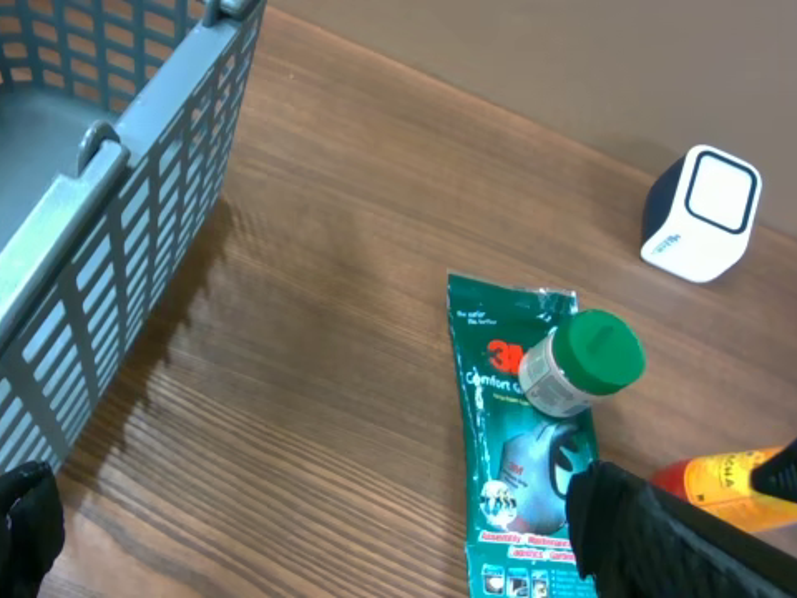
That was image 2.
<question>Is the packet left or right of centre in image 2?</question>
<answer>right</answer>
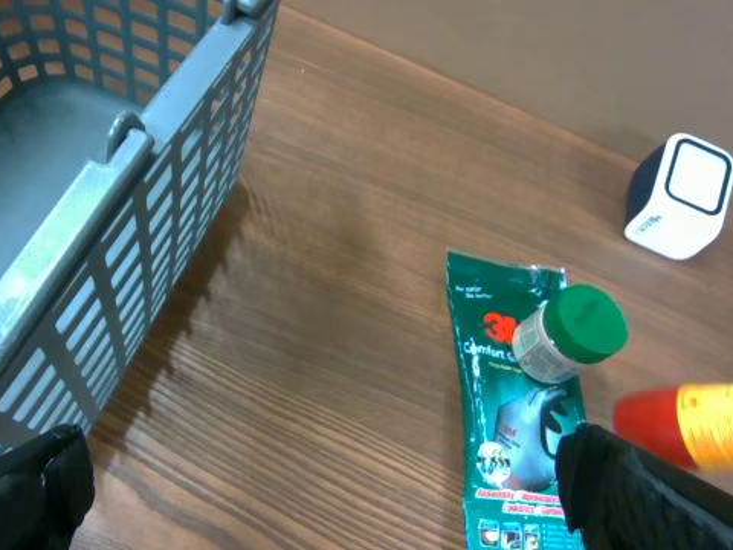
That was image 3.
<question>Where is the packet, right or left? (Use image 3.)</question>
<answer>right</answer>
